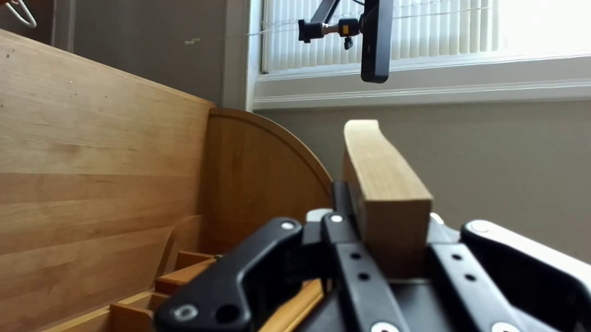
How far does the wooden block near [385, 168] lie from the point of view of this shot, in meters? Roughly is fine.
Estimated at 0.12 m.
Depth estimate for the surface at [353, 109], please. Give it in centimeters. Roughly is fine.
Estimated at 85 cm.
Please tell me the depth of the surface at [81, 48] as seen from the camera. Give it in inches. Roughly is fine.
Roughly 46 in.
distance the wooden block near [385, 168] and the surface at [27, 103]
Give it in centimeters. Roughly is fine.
Estimated: 56 cm.
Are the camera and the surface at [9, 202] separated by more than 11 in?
Yes
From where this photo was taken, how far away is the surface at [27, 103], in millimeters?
The depth is 482 mm.
